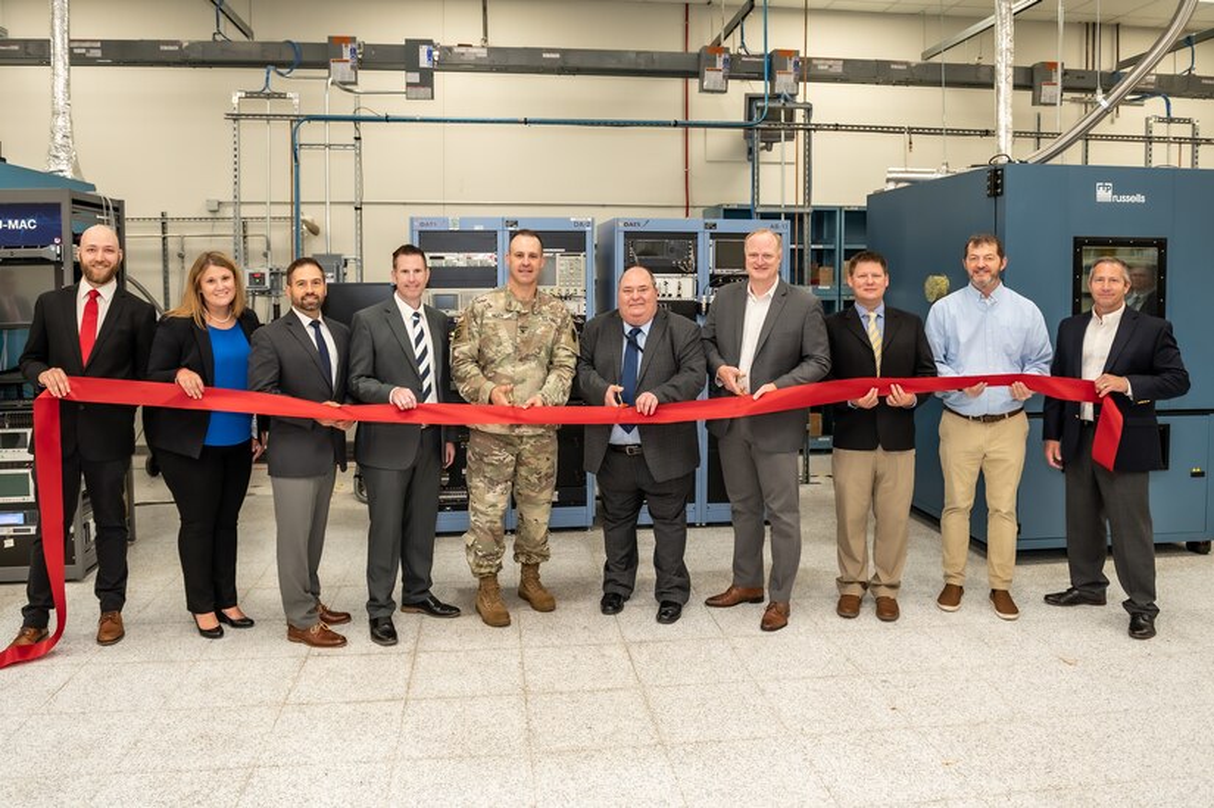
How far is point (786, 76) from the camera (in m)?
7.05
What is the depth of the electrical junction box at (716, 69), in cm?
756.2
